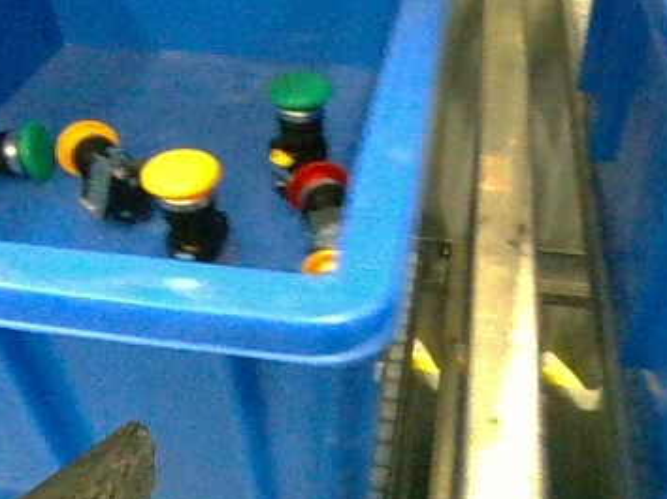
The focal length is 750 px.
**Question:** From the camera's view, would pushing the green button at pixel <298, 96> on its left side make it slide toward the rail at pixel <504, 305>?
**Answer:** yes

**Question:** Shove the green button at pixel <298, 96> toward the rail at pixel <504, 305>: does it go left or right in this picture?
**Answer:** right

